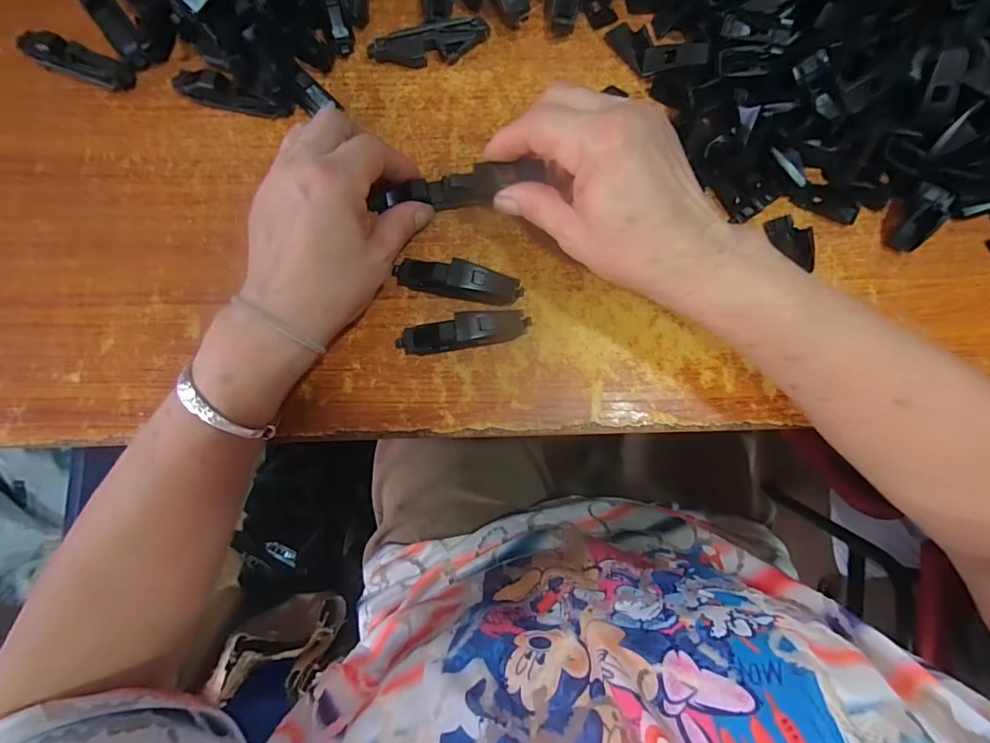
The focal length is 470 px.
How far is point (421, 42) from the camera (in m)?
0.319
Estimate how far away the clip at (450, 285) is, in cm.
29.8
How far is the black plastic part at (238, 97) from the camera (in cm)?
31.5
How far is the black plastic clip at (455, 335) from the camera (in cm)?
29.3
